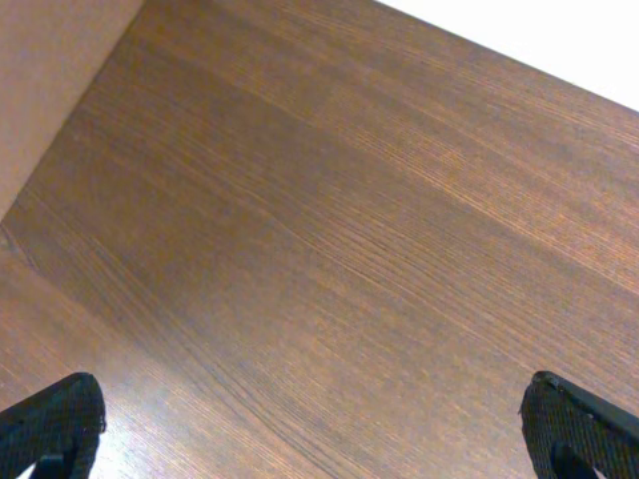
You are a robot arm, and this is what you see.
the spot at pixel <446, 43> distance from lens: 43.0 cm
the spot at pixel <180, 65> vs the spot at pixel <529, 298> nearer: the spot at pixel <529, 298>
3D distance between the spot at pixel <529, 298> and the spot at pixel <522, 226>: 6.4 cm
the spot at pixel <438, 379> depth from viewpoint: 37.4 cm
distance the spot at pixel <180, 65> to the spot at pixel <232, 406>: 36.3 cm
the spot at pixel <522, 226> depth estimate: 38.6 cm
